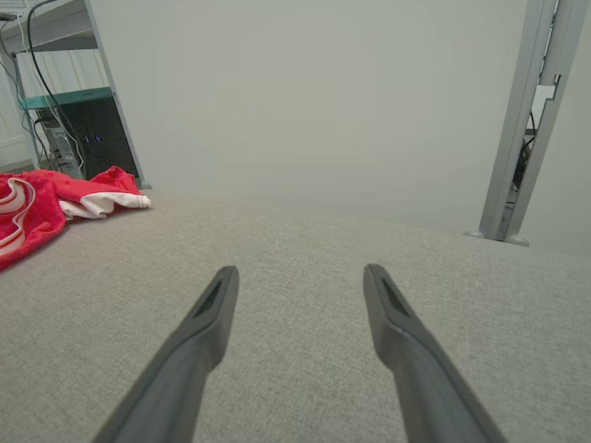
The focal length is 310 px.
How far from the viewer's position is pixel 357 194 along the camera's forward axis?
667mm

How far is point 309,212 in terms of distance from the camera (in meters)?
0.40

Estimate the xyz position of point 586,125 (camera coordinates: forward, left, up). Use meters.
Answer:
(0.451, -0.428, 0.142)

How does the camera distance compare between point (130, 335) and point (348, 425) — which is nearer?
point (348, 425)

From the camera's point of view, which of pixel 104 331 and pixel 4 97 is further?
pixel 4 97

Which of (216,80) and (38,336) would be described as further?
(216,80)

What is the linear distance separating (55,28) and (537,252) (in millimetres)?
1464

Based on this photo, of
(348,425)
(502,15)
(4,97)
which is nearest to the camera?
(348,425)

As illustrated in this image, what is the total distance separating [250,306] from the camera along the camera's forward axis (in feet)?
0.72

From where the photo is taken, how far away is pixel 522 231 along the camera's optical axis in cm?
54.9

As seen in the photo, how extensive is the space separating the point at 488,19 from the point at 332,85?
0.854 ft

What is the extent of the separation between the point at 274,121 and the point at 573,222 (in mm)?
588

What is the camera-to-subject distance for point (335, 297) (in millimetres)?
223

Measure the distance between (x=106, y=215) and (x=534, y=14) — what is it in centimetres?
65.1

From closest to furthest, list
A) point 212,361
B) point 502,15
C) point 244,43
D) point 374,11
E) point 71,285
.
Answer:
1. point 212,361
2. point 71,285
3. point 502,15
4. point 374,11
5. point 244,43

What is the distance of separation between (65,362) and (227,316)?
17.5 centimetres

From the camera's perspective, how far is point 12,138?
1.96 metres

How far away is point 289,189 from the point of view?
2.464ft

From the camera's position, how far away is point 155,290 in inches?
9.88

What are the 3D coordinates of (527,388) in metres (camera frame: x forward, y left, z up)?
(0.151, -0.121, -0.087)

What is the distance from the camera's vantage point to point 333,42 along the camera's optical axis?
579 millimetres

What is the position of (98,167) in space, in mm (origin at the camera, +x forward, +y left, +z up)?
(1564, 983, 271)

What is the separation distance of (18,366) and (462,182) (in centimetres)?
62.9
